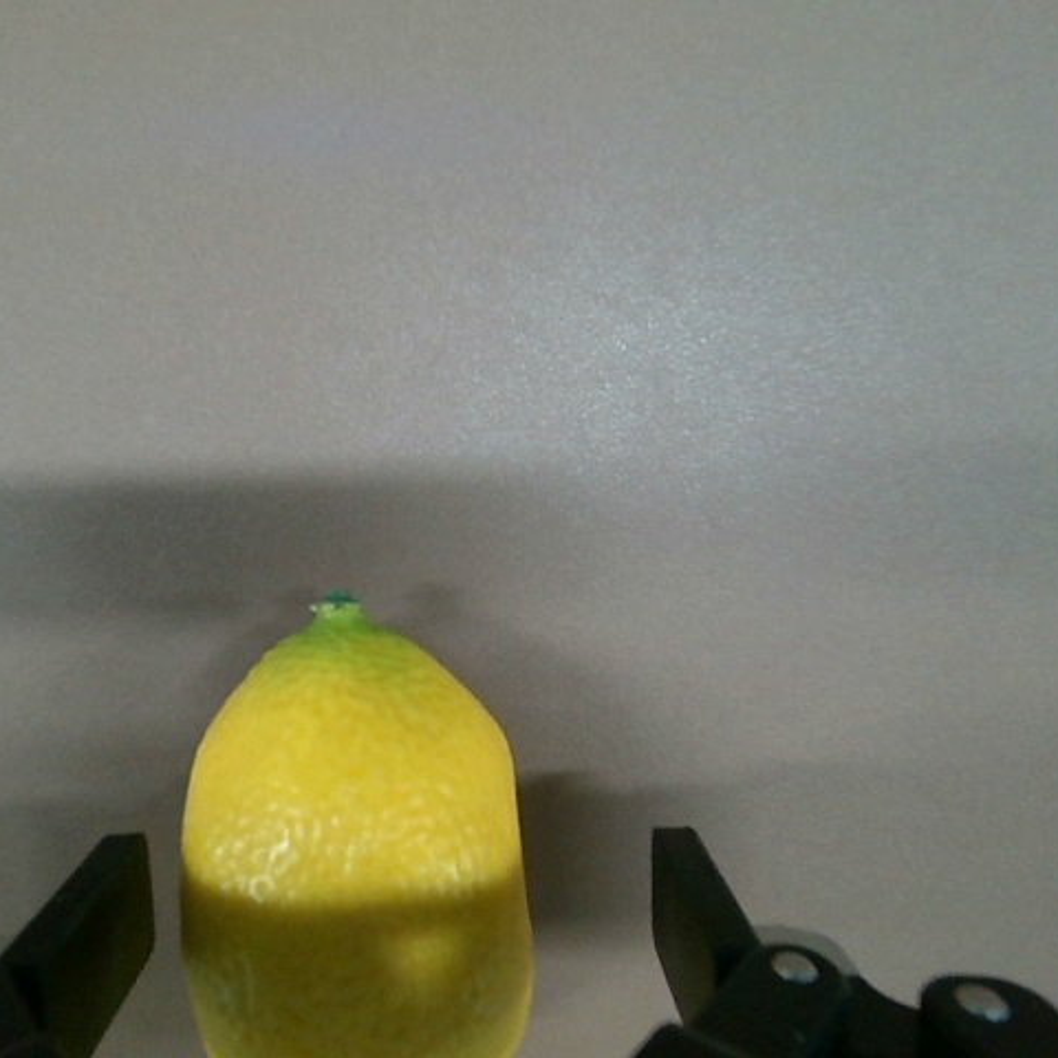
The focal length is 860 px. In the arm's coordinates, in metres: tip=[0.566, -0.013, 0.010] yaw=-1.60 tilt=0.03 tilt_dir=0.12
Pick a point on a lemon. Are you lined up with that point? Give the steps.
Lemon: pixel (355, 851)
Going straight down, the gripper lands at: (402, 842)
Gap right in the picture ≈ -0.004 m
Gap up in the picture ≈ 0.017 m
Picture right, in the arm's axes = (cos(yaw), sin(yaw)) = (cos(-1.60), sin(-1.60)) = (-0.029, -1.000)
Picture up, in the arm's axes = (-sin(yaw), cos(yaw)) = (1.000, -0.029)
Move = gap right · picture right + gap up · picture up = -0.004 · (-0.029, -1.000) + 0.017 · (1.000, -0.029) = (0.017, 0.004) m
New position = tip + move = (0.566, -0.013) + (0.017, 0.004) = (0.583, -0.009) m
Length of the move = √(0.017² + 0.004²) = 0.017 m
Lined up (within 0.02 m)? 0.017 < 0.02, so yes
